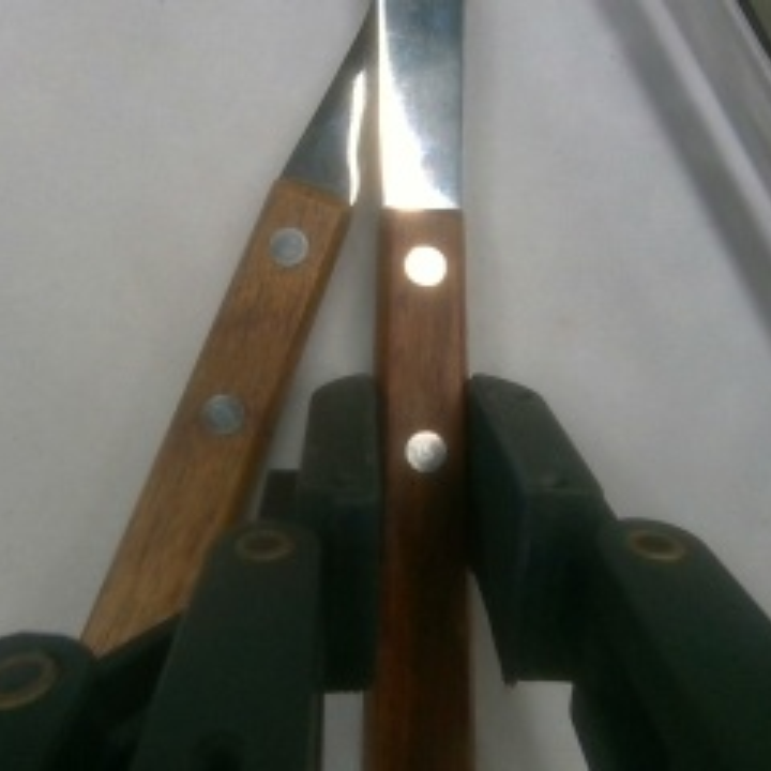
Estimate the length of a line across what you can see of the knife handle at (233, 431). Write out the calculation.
Physical size: about 1.4 cm
Edge pixels: (179, 409), (265, 445)
Size in the image = sqrt((265 - 179)^2 + (445 - 409)^2) = 93 px
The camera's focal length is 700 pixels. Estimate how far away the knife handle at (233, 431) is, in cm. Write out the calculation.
Distance = focal length * physical size / size in the image = 700 * 1.4 / 93 = 10.5 cm
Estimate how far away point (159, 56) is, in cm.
12.3
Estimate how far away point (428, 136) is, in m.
0.095
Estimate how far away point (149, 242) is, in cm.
11.8
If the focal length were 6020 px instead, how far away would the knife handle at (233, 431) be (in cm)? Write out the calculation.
Distance = focal length * physical size / size in the image = 6020 * 1.4 / 93 = 90.6 cm
